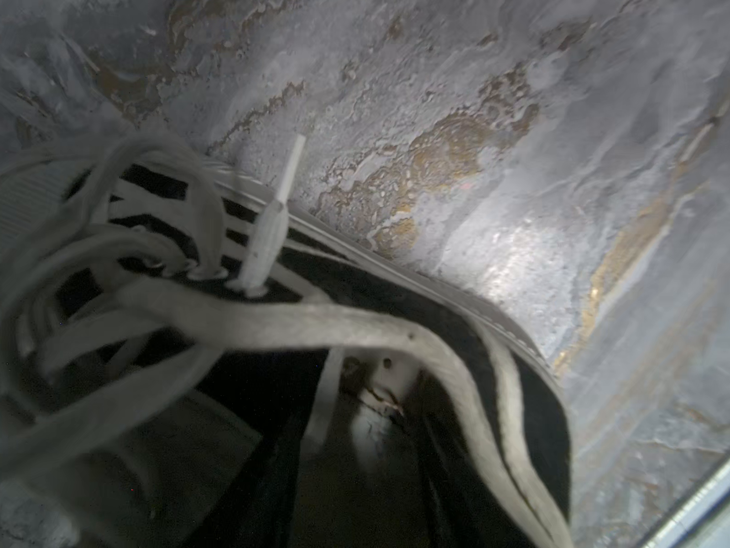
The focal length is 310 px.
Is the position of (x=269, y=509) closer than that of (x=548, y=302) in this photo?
Yes

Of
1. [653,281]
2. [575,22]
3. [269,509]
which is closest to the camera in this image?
[269,509]

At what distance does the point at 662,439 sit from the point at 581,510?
53mm

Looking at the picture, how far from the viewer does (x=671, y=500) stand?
0.546 feet

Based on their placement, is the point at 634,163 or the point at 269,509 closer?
the point at 269,509

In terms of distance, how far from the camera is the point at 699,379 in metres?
0.151

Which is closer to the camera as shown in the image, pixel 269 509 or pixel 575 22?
pixel 269 509

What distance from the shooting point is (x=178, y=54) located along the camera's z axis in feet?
0.419

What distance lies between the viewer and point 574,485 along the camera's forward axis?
0.167 m

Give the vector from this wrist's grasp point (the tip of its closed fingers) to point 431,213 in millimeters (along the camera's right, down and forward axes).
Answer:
(32, -72, 41)

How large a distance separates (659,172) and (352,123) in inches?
5.23

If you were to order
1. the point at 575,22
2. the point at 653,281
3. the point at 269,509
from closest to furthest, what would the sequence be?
the point at 269,509 → the point at 575,22 → the point at 653,281

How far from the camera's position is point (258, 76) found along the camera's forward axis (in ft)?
0.421

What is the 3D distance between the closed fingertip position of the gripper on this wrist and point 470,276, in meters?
0.082

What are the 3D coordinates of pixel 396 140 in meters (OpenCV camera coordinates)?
(0.013, -0.055, 0.132)

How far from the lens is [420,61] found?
12.5cm

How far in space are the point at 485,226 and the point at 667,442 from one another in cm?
13.9

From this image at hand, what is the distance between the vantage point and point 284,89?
0.424 ft

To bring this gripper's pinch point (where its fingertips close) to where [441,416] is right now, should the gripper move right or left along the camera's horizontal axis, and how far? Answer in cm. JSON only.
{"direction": "right", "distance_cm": 2.4}

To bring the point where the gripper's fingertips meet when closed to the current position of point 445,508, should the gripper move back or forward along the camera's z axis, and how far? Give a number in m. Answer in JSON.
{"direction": "back", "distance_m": 0.023}

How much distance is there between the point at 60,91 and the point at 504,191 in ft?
0.672

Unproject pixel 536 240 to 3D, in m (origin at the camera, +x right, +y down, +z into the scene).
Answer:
(0.077, -0.015, 0.139)

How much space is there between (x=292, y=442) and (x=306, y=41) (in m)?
0.141

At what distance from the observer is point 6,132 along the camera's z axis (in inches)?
5.42

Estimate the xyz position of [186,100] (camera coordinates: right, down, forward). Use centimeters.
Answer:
(-8.0, -7.2, 13.2)

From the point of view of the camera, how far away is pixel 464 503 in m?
0.064

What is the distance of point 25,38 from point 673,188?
0.291m
